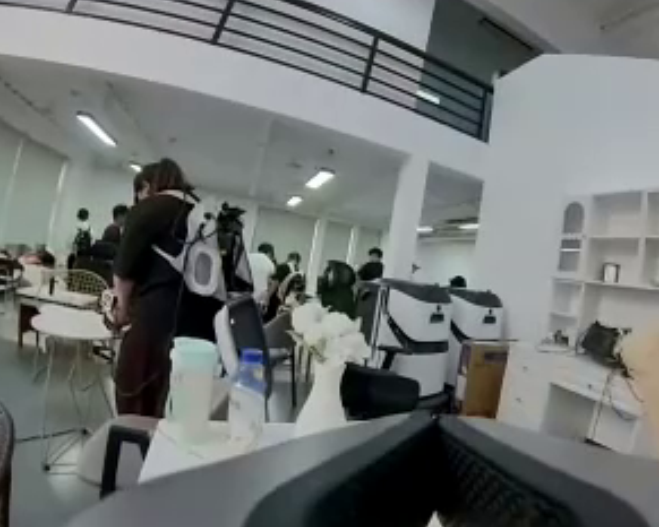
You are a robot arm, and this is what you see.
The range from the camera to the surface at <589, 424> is 1.93m.
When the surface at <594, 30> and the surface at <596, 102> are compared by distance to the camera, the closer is the surface at <596, 102>.
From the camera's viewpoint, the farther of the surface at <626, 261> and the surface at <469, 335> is the surface at <469, 335>.
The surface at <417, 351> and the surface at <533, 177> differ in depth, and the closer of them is the surface at <417, 351>.
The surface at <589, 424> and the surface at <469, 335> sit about 1.21m from each other.
